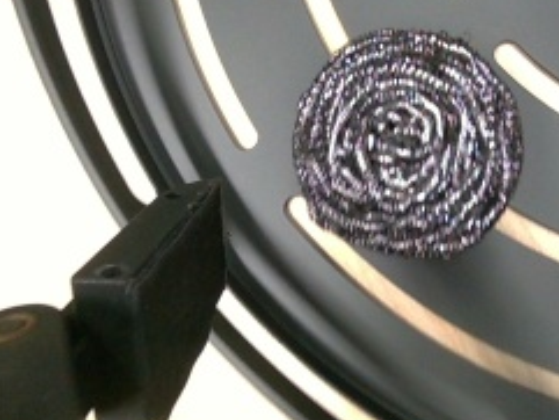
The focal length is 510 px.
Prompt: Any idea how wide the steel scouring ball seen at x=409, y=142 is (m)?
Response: About 0.056 m, judging by the image.

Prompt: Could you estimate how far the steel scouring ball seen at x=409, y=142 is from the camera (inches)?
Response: I'd estimate 4.8 in.

